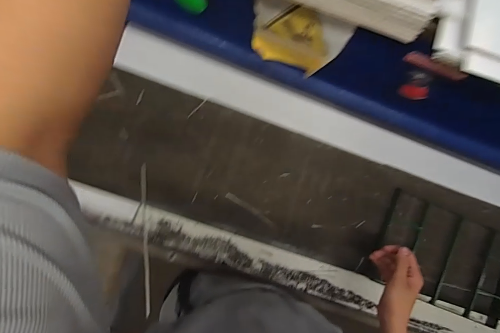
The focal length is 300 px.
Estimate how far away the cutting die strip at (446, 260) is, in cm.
64.5
